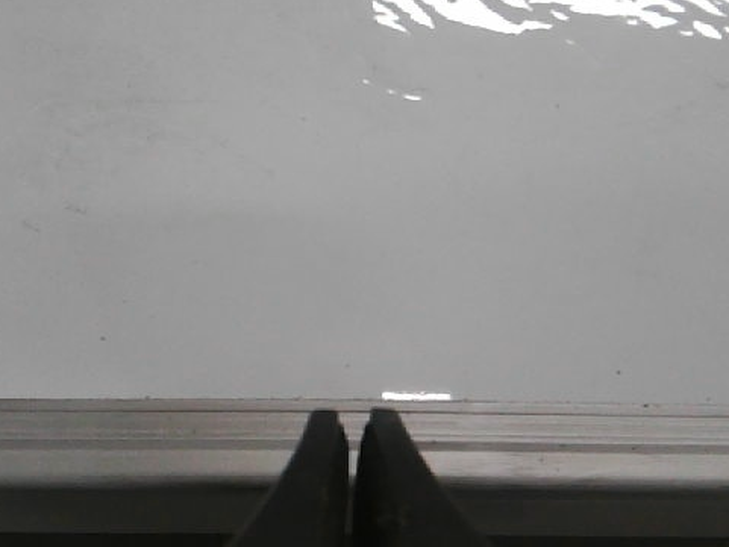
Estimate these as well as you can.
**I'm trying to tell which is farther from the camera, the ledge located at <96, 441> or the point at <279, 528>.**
The ledge located at <96, 441> is further away.

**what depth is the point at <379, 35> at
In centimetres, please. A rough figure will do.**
18 centimetres or so.

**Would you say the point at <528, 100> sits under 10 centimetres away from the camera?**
no

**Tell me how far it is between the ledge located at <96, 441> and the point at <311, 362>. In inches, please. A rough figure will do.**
2 inches or so.

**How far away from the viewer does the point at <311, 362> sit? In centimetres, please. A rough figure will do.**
Close to 17 centimetres.

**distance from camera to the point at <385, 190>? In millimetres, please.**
It's roughly 176 millimetres from the lens.

